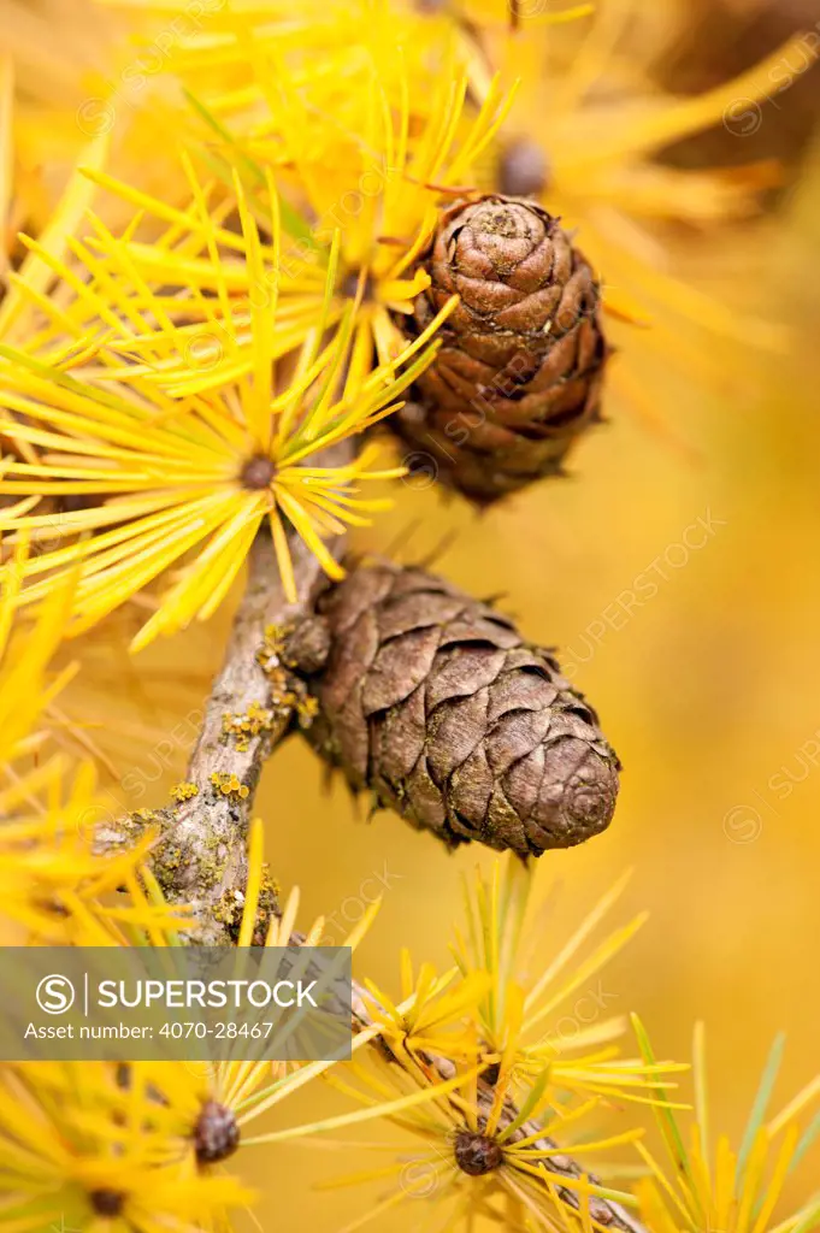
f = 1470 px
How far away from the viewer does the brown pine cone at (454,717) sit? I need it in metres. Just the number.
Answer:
0.122
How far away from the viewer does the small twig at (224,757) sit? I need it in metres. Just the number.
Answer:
0.123
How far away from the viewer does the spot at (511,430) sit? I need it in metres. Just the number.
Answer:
0.131
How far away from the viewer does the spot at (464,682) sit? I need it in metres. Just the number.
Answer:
0.123
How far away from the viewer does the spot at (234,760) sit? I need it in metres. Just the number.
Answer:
0.123
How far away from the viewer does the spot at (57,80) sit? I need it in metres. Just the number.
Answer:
0.174
